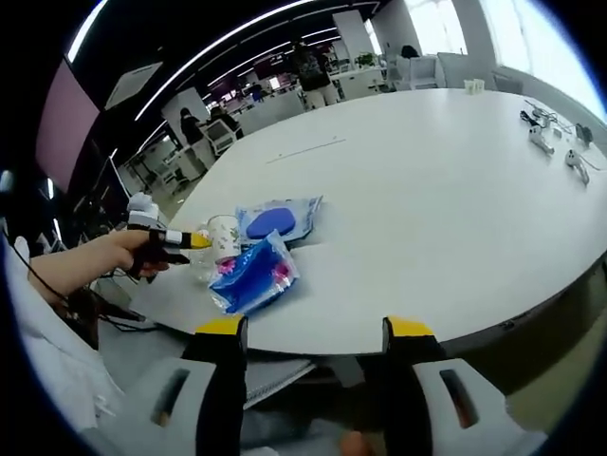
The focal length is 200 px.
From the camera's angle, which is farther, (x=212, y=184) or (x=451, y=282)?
(x=212, y=184)

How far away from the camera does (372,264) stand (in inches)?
10.66

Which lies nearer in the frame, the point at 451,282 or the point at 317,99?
the point at 451,282

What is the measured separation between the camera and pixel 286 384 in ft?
0.521

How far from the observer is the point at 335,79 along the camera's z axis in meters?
2.364

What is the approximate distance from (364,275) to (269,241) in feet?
0.461

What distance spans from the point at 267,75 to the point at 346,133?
10.321ft

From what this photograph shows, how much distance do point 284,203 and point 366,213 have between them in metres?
0.181

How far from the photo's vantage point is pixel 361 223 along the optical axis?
0.328 m

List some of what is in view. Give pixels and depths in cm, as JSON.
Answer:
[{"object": "table", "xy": [427, 189], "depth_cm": 32.2}, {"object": "cup", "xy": [225, 238], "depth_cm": 33.7}]

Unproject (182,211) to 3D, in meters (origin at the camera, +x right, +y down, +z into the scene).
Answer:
(-0.556, -0.086, 0.721)

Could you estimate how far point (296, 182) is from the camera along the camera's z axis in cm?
49.3

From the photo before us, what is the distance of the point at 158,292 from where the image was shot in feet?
1.359

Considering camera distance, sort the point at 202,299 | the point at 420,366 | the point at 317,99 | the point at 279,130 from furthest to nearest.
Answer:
1. the point at 317,99
2. the point at 279,130
3. the point at 202,299
4. the point at 420,366

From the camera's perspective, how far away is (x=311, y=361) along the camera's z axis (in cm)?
21.4

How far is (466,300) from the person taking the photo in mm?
181

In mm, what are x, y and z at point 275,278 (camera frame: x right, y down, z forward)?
(-54, 69, 281)

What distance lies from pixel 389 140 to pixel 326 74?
247.7cm
